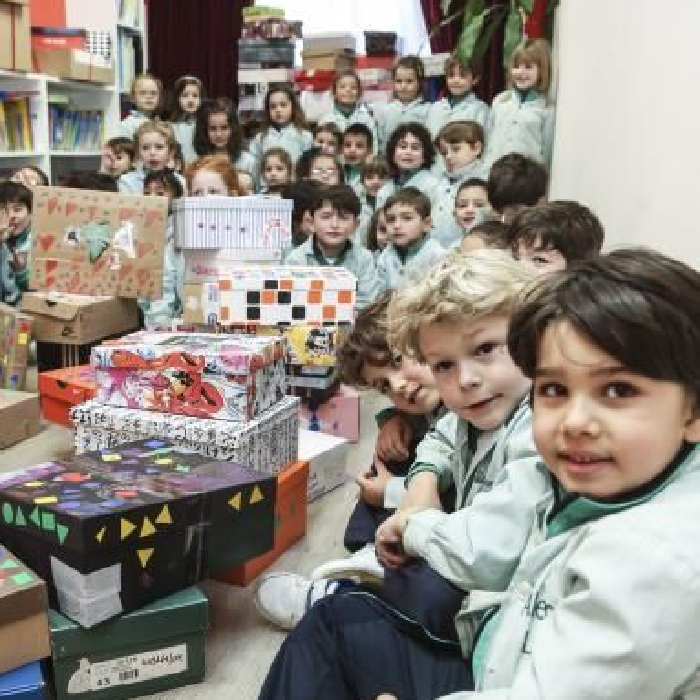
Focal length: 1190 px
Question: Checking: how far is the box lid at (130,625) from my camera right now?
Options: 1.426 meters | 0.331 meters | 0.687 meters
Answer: 1.426 meters

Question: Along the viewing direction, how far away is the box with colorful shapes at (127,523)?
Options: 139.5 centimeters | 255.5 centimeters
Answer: 139.5 centimeters

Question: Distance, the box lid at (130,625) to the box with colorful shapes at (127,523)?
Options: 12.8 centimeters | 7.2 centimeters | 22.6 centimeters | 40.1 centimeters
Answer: 12.8 centimeters

